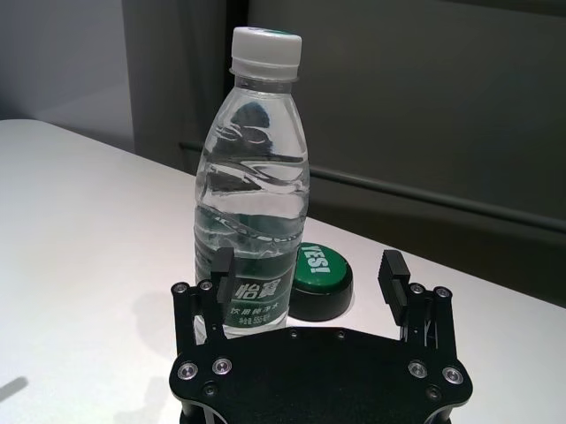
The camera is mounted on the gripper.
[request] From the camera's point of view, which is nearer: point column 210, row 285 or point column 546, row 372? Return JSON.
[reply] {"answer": "point column 210, row 285"}
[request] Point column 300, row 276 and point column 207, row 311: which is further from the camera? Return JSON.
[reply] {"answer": "point column 300, row 276"}
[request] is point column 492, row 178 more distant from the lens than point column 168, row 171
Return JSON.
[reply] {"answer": true}
